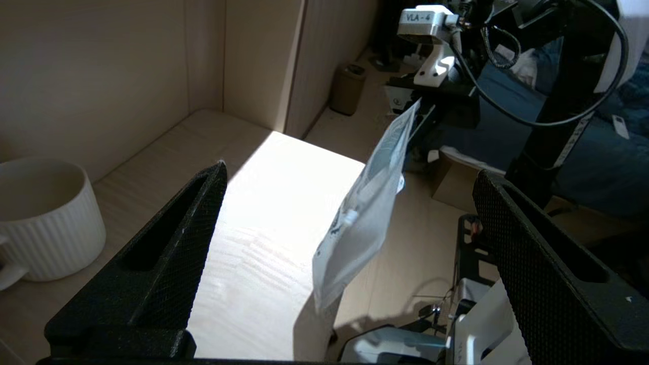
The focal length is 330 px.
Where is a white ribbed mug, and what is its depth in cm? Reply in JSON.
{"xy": [43, 218], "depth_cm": 28.2}
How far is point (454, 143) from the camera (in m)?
1.464
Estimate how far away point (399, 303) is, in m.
1.261
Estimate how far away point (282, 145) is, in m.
0.586
